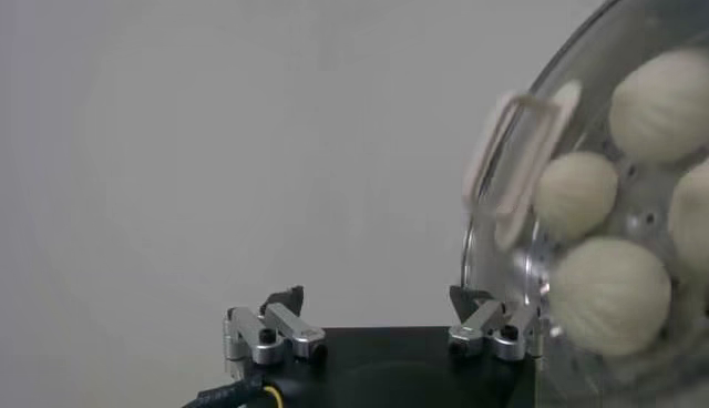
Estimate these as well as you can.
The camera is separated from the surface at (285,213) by 56 cm.
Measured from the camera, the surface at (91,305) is 57 cm away.
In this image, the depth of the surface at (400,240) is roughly 56 cm.
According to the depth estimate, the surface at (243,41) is 54 cm from the camera.
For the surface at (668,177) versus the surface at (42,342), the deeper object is the surface at (42,342).
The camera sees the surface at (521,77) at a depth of 53 cm.
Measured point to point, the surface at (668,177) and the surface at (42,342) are 82 cm apart.
